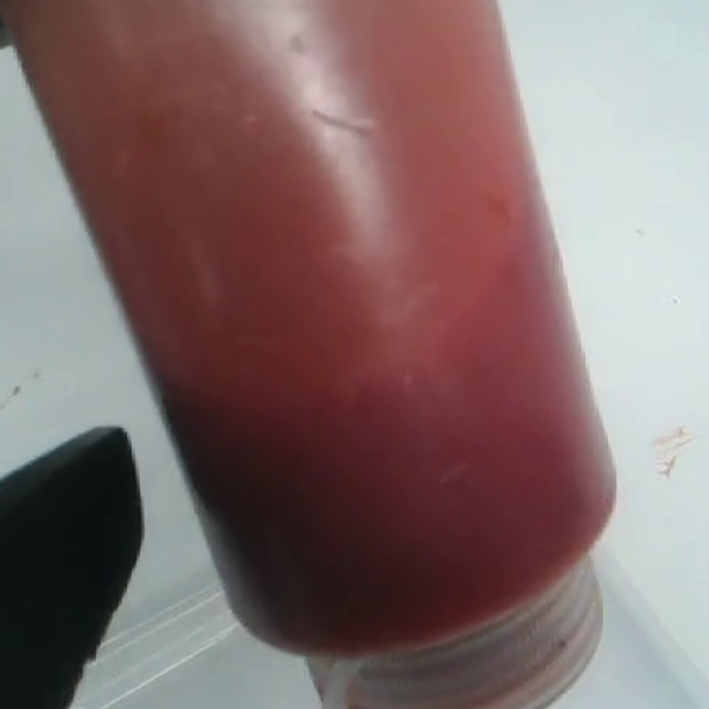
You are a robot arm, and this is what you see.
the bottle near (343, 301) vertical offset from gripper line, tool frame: 4 cm up
